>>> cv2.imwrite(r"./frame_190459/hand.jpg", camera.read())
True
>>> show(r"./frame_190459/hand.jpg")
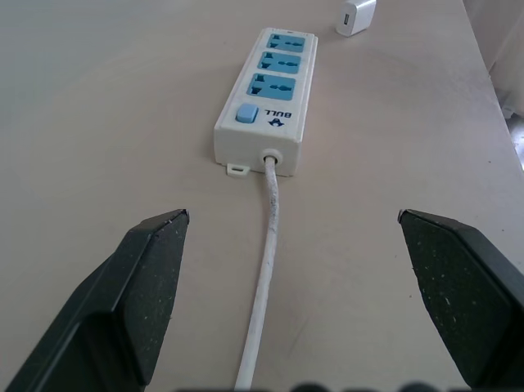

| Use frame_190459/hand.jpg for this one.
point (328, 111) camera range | 11.2 inches |
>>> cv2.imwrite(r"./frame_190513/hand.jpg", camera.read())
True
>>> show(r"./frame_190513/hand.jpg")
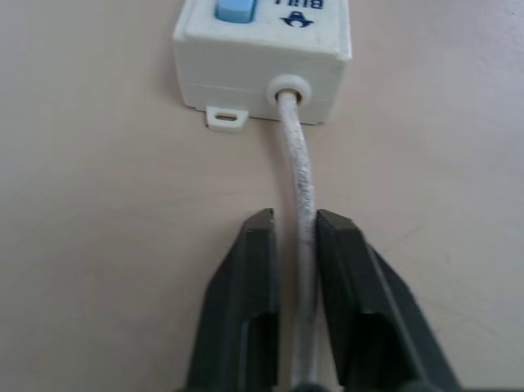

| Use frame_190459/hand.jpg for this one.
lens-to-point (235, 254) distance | 7.1 inches |
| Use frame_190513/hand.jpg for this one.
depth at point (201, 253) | 3.9 inches |
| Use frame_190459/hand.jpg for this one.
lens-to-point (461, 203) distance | 8.7 inches |
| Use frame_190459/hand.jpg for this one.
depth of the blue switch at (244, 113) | 8.2 inches |
